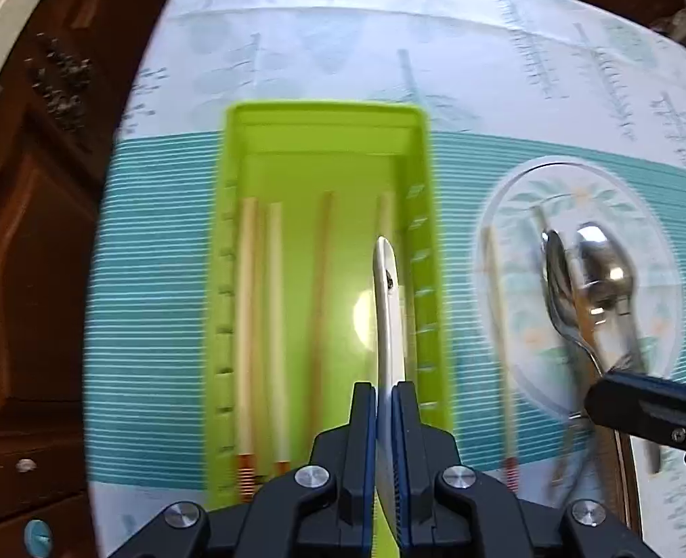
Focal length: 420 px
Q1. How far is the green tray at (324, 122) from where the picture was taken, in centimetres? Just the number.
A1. 23.7

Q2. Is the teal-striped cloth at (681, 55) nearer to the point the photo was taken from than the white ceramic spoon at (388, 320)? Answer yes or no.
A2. no

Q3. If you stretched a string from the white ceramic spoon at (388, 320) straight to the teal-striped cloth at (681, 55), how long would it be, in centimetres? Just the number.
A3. 59.6

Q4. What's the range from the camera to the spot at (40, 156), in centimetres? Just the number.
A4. 31.6

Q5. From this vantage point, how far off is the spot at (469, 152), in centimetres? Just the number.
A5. 27.8

